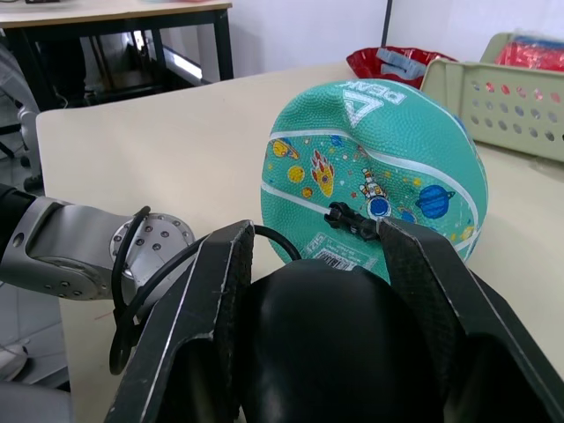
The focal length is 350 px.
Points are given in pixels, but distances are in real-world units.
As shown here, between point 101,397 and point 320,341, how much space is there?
0.757ft

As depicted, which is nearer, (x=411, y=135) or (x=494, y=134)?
(x=411, y=135)

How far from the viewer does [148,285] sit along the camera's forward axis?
7.63 inches

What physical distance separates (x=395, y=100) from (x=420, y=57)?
0.631 metres

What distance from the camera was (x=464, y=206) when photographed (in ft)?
0.690

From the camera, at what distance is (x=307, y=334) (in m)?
0.066

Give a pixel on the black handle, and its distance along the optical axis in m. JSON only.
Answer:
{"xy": [352, 221], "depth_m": 0.244}

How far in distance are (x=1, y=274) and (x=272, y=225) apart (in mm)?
185

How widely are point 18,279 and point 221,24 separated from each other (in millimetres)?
1353

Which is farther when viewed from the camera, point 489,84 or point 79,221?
point 489,84

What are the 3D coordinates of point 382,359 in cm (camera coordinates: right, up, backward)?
(1.8, -2.7, -6.3)

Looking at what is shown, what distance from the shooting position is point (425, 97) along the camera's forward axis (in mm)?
227

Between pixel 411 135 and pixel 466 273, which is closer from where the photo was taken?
pixel 466 273

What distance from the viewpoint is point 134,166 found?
1.524ft

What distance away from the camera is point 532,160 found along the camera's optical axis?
45.6 centimetres

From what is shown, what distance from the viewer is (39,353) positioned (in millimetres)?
962

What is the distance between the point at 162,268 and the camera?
19.6 centimetres

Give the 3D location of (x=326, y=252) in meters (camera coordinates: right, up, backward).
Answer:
(0.033, -0.032, -0.257)
